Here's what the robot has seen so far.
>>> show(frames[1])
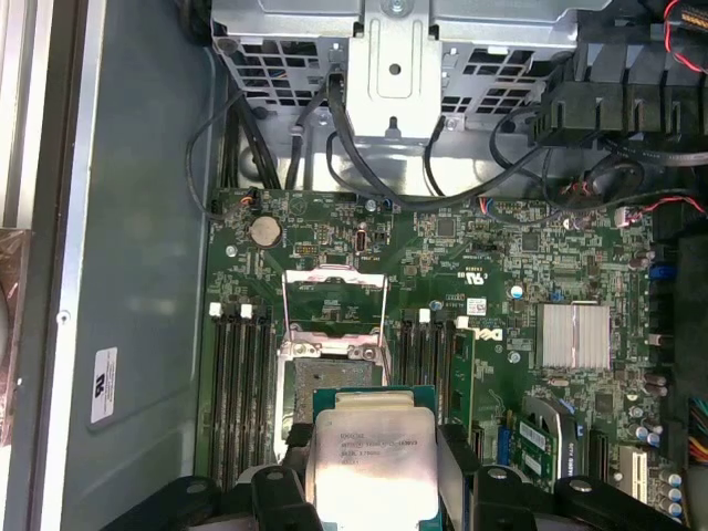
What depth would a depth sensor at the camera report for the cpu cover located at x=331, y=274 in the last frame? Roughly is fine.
25 centimetres
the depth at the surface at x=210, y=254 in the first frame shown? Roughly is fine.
30 centimetres
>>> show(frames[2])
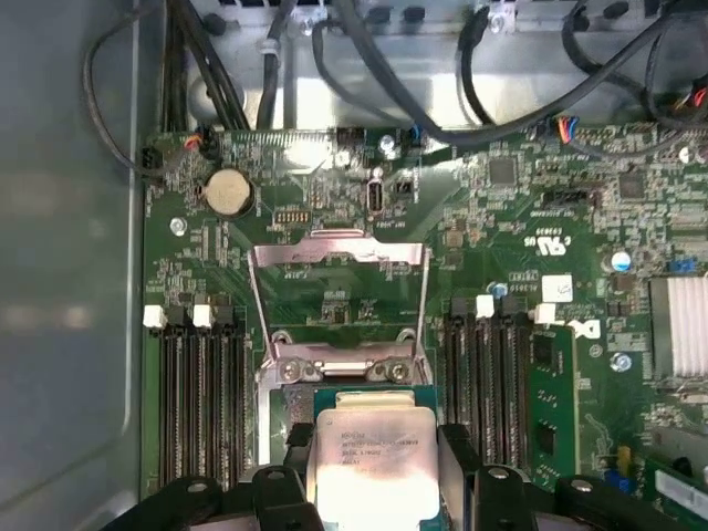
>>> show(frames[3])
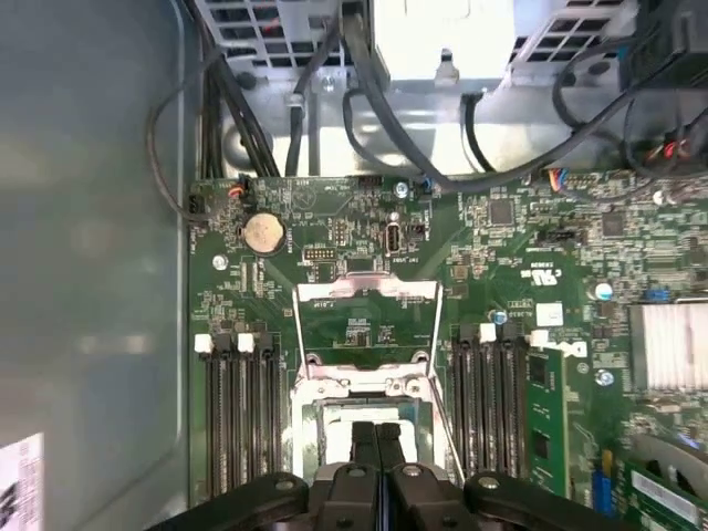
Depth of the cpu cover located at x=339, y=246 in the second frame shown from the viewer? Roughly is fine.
19 centimetres
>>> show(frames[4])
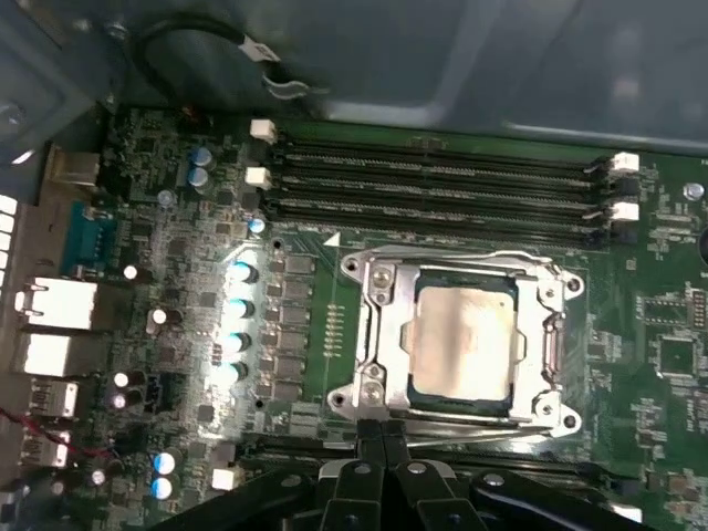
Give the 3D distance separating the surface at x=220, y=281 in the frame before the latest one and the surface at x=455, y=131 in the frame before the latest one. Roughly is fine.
15 centimetres
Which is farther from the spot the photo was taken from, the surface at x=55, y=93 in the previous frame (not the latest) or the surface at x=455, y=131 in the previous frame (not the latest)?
the surface at x=455, y=131 in the previous frame (not the latest)
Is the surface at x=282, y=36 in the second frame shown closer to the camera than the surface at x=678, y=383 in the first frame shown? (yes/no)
yes
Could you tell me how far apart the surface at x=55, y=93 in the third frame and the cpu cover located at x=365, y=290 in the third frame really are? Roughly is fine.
15 centimetres
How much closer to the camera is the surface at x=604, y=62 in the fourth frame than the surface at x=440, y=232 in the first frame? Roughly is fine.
16 centimetres
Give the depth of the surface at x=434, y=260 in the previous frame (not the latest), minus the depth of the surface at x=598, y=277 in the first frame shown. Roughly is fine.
-7 centimetres
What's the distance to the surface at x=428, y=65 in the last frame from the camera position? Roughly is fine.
16 centimetres
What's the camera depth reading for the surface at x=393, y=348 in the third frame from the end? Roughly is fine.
19 centimetres
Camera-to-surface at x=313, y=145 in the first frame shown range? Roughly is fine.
32 centimetres
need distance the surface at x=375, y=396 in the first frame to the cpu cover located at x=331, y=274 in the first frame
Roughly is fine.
10 centimetres
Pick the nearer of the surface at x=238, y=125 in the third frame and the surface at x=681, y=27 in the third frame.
the surface at x=681, y=27 in the third frame
